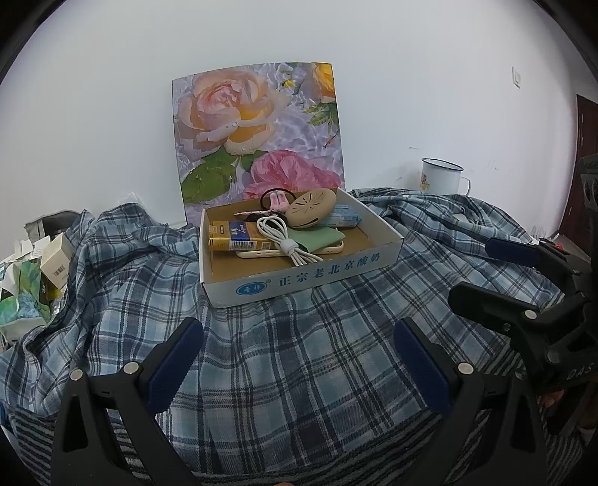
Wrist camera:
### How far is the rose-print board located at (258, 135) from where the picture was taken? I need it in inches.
about 13.8 inches

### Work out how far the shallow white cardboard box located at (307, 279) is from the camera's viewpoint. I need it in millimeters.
about 240 millimeters

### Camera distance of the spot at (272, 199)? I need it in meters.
about 0.359 meters

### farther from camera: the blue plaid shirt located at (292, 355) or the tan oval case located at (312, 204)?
the tan oval case

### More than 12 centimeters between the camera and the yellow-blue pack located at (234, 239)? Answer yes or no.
yes

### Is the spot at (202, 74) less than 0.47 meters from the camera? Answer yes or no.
yes

